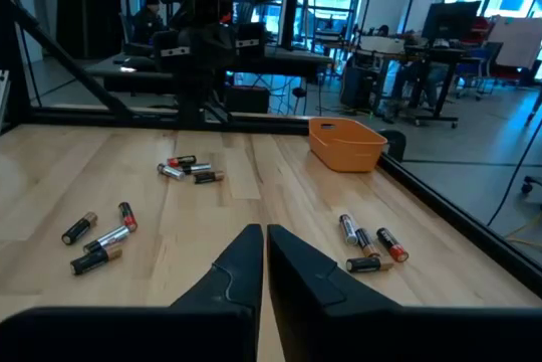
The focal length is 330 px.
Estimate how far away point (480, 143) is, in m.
3.667
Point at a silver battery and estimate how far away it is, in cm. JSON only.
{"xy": [345, 221], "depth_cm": 40.5}
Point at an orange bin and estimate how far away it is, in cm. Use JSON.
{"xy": [345, 144], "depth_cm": 54.7}
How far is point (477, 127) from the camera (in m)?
4.283
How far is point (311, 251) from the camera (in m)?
0.083
